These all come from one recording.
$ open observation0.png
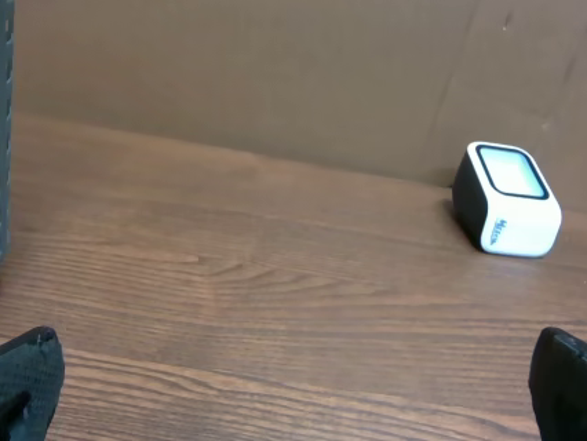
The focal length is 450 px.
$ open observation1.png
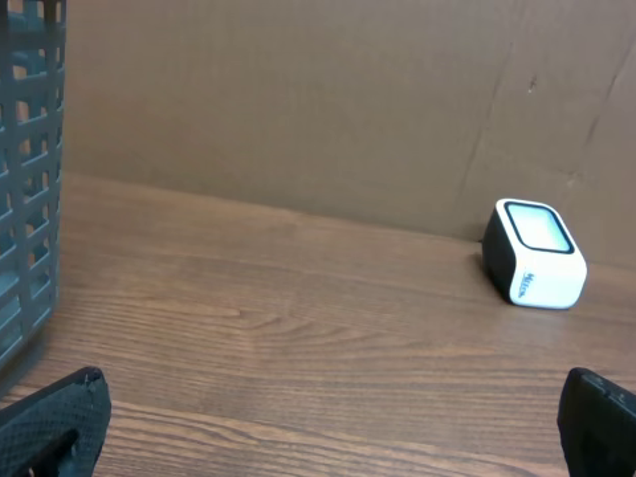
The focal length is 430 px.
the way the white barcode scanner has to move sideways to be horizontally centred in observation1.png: left.
